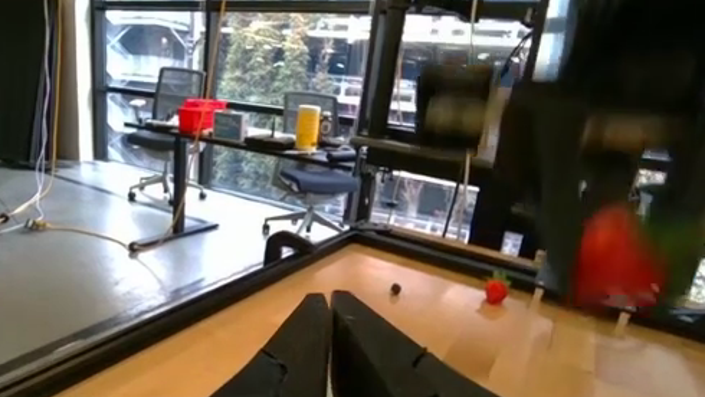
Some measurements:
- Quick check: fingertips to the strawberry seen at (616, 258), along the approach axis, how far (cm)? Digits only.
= 7.6
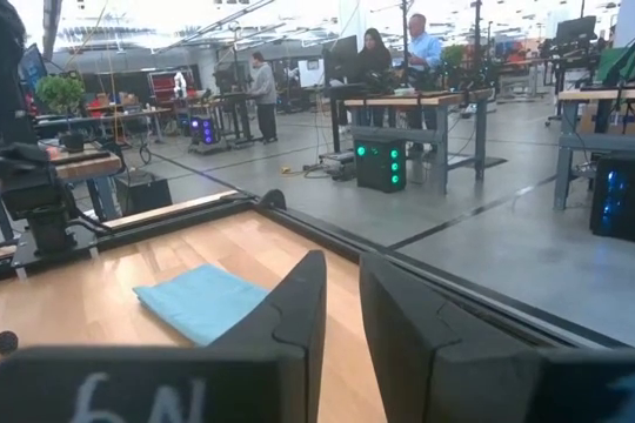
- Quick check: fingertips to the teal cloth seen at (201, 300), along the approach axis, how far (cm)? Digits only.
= 29.9
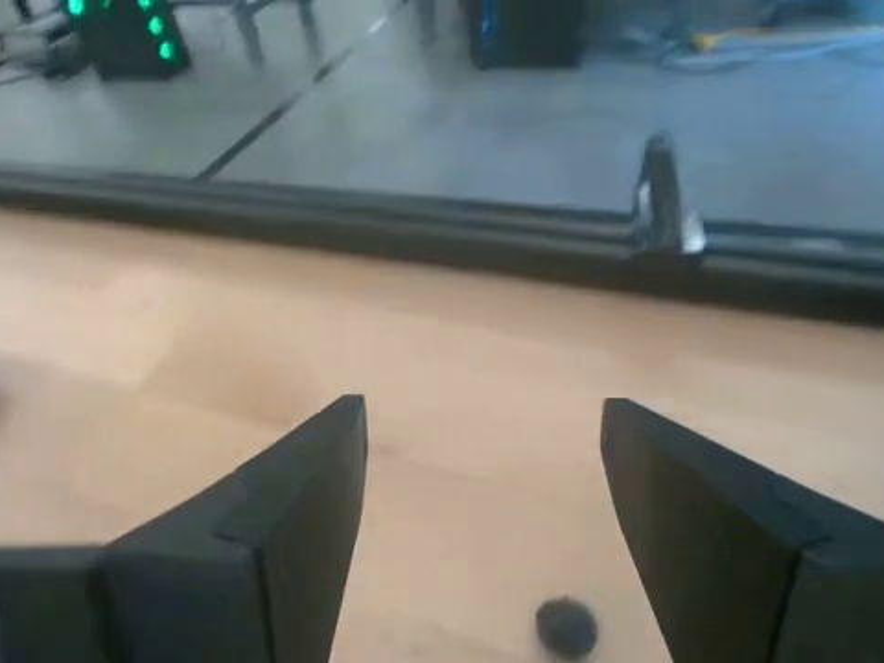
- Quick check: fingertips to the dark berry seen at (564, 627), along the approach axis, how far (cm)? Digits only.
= 2.4
